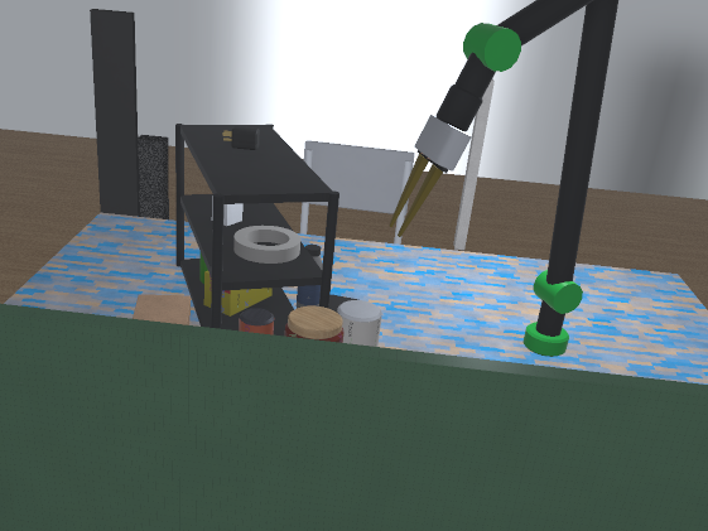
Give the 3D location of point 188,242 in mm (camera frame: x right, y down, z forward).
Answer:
(-380, -52, 1728)

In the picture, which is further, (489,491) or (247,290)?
(247,290)

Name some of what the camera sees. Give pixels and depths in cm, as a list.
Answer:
- plug [244, 138]: 135.5 cm

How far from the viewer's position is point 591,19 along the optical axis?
3.860 ft

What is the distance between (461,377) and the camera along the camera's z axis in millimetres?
679

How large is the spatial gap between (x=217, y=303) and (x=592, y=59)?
0.687m

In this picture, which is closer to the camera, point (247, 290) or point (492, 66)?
point (492, 66)

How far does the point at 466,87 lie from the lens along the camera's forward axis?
3.735 ft

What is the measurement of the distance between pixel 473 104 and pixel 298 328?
42.0 cm

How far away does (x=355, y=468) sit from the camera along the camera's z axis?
0.725m

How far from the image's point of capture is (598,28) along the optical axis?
117.5 centimetres

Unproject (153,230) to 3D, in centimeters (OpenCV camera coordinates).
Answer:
(-47.5, -8.4, 177.7)

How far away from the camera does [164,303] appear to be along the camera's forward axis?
1.361m

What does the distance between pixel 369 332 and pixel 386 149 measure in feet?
5.805

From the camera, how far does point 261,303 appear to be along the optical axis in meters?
1.452

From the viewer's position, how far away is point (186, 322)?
130.4 centimetres

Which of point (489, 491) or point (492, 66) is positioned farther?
point (492, 66)

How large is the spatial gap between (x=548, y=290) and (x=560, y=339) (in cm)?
9.8
